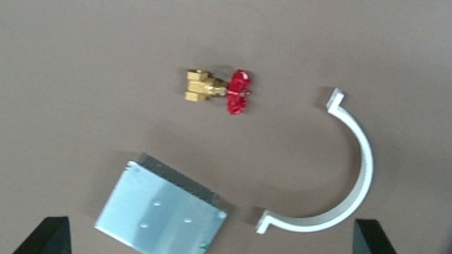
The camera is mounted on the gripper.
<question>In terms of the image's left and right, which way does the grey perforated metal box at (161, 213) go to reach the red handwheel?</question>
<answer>right</answer>
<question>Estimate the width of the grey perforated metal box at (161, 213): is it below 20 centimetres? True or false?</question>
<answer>True.</answer>
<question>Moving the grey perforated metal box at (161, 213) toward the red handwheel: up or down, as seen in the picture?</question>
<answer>up</answer>
